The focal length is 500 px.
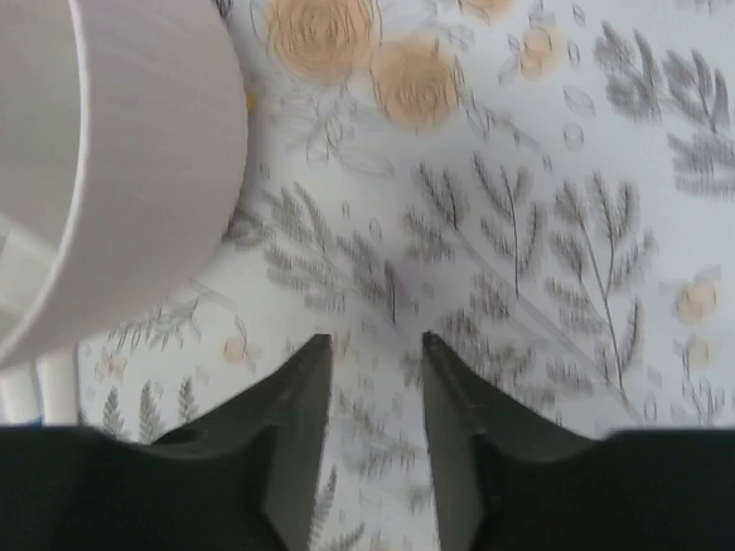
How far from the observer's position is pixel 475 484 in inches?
2.66

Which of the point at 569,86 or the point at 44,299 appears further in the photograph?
the point at 569,86

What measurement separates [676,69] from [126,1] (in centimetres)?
15.8

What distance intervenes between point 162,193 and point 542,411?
0.148 m

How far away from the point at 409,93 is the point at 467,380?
111mm

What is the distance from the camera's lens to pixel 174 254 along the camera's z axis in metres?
0.145

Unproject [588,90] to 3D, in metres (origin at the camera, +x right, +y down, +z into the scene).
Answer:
(0.073, -0.061, 0.162)

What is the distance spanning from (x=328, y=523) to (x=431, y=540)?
0.044 metres

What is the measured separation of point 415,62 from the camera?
0.563 ft

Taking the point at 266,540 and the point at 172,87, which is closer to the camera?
the point at 266,540

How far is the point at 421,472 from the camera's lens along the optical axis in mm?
196

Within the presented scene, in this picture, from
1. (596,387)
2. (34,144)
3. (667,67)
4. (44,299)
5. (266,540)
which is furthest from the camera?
(34,144)

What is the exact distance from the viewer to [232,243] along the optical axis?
19.6 centimetres

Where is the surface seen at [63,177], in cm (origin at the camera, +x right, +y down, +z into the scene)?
(-12.4, -4.0, 20.4)

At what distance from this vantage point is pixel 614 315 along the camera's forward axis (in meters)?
0.171

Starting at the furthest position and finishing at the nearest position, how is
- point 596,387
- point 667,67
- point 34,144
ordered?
point 34,144
point 596,387
point 667,67

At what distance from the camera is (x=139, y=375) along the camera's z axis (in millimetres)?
215

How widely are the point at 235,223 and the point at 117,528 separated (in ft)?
0.538

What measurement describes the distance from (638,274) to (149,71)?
15.9 centimetres

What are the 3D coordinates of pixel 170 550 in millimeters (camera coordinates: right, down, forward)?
(-19, 27, 48)

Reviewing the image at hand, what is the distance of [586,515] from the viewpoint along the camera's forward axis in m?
0.040

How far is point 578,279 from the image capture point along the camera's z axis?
17.2 cm
